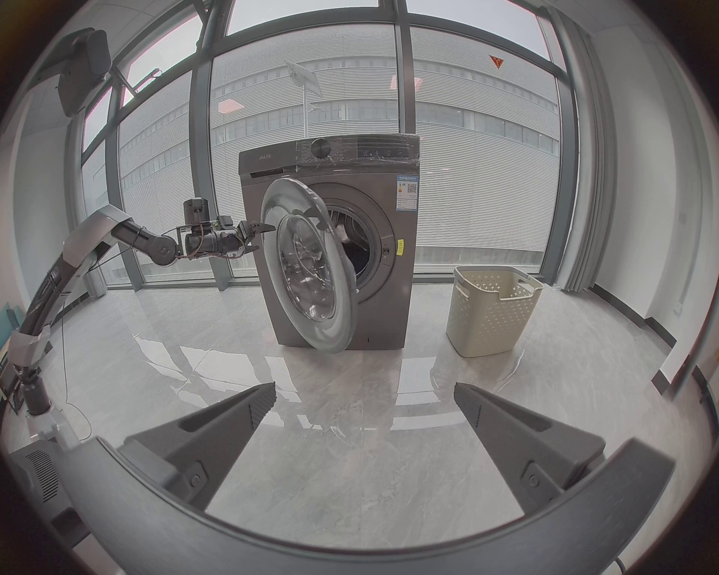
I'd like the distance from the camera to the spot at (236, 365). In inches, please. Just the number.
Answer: 29.8
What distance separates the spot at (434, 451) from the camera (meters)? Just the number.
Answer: 0.452
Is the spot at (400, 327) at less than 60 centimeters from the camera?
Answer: no
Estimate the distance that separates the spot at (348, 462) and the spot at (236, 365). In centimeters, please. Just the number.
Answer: 63.7
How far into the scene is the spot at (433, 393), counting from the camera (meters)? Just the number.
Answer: 0.643
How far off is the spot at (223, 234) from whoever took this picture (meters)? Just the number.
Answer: 0.368
